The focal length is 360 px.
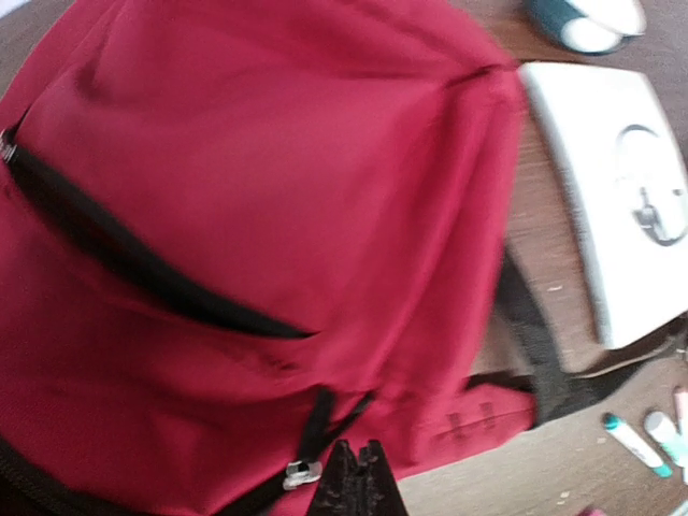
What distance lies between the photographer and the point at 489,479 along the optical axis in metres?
0.203

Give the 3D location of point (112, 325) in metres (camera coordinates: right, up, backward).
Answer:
(-0.134, -0.031, -0.170)

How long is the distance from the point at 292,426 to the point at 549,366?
0.144 meters

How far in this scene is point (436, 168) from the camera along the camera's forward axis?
179mm

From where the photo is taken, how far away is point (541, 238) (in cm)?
22.2

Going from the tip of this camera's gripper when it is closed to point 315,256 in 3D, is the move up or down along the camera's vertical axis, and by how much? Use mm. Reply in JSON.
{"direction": "up", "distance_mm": 59}

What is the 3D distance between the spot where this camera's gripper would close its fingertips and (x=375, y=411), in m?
0.086

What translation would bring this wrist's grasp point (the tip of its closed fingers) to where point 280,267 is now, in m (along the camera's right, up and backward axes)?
(-0.032, 0.054, -0.058)

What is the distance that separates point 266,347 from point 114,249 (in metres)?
0.088

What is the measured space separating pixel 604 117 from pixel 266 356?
11.56 inches

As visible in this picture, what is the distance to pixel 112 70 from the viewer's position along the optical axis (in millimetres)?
144

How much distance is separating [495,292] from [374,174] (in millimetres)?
97

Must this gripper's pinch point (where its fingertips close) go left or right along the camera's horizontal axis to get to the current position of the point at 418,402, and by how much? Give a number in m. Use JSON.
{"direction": "right", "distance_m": 0.031}

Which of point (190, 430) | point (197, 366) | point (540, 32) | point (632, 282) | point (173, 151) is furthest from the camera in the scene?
point (540, 32)

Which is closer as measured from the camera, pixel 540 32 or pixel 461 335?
pixel 461 335

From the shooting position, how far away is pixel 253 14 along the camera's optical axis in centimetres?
18.1

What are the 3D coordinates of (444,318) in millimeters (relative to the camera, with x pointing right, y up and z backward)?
(44, -24, -171)

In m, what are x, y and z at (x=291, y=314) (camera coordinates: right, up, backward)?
(-0.027, -0.020, -0.158)

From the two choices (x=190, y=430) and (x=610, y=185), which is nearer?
(x=190, y=430)

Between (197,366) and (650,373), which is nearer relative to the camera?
(197,366)

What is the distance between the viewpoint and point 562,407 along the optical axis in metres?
0.185

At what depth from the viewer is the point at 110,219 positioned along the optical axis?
132 millimetres

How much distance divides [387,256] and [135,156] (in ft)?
0.412

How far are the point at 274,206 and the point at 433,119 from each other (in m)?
0.097

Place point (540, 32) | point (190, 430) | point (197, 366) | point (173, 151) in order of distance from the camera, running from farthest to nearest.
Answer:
point (540, 32), point (197, 366), point (190, 430), point (173, 151)

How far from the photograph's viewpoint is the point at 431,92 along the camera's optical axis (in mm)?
169

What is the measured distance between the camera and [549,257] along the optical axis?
22.1 cm
